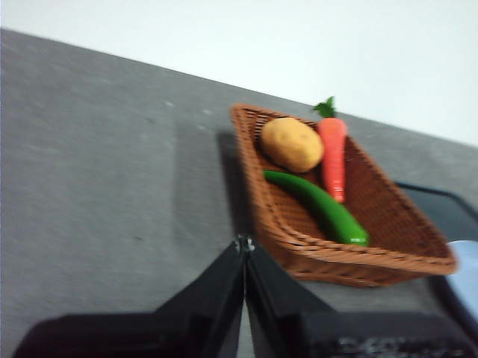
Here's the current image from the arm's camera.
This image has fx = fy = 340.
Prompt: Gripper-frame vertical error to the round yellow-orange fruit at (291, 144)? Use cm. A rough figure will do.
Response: 4 cm down

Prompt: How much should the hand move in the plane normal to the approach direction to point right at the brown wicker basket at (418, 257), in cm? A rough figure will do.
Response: 15 cm right and 9 cm down

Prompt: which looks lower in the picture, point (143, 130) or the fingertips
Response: the fingertips

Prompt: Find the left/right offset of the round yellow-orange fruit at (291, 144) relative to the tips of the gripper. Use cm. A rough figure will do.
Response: 6 cm right

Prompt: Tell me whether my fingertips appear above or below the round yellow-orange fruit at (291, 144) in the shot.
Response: below

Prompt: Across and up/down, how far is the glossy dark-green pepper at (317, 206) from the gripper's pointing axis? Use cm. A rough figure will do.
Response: 8 cm right and 9 cm down

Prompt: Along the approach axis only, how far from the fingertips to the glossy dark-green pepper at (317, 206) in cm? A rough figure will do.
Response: 22 cm

